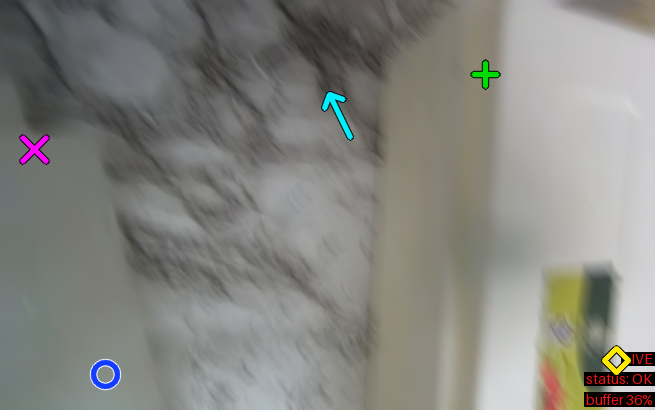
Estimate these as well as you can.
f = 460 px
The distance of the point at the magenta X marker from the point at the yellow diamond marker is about 6 inches.
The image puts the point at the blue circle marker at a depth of 5 inches.
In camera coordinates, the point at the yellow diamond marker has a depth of 5 inches.
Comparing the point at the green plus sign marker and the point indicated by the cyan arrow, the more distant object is the point indicated by the cyan arrow.
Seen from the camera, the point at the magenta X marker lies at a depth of 5 inches.
